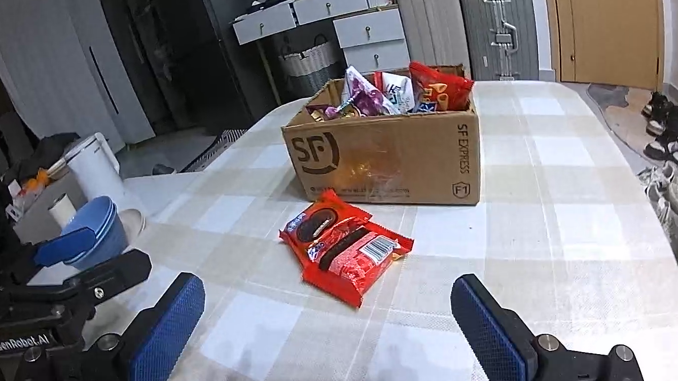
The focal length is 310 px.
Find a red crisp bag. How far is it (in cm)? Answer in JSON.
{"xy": [343, 251], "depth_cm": 29.8}
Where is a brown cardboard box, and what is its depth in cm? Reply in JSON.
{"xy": [416, 157], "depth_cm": 32.0}
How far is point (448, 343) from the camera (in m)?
0.225
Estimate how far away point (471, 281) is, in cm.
9.8
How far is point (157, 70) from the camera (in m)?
2.561
